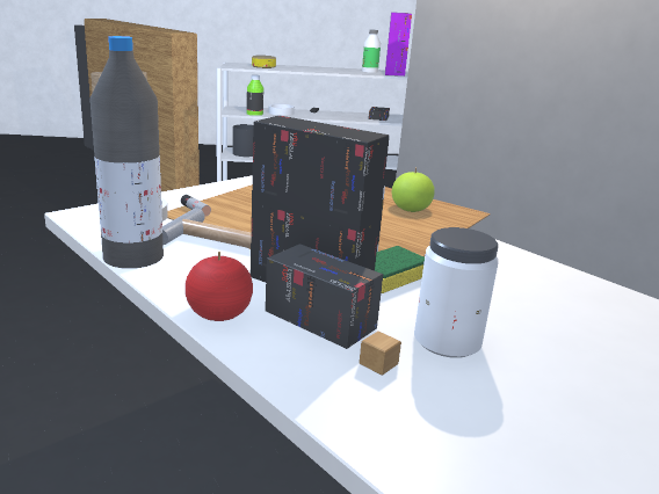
Please determine whether the box at (x=323, y=295) is closer to the camera than pixel (x=402, y=283).
Answer:
Yes
Please determine whether pixel (x=574, y=63) is closer to the camera than the block at (x=379, y=353).
Answer:
No
Please determine whether pixel (x=317, y=237) is closer to the camera than the jar at (x=456, y=291).
Answer:
No
Please determine whether pixel (x=384, y=284) is closer to the camera than pixel (x=377, y=346).
Answer:
No
From the camera, how far is pixel (x=354, y=249) (inches)?
Answer:
Approx. 29.6 inches
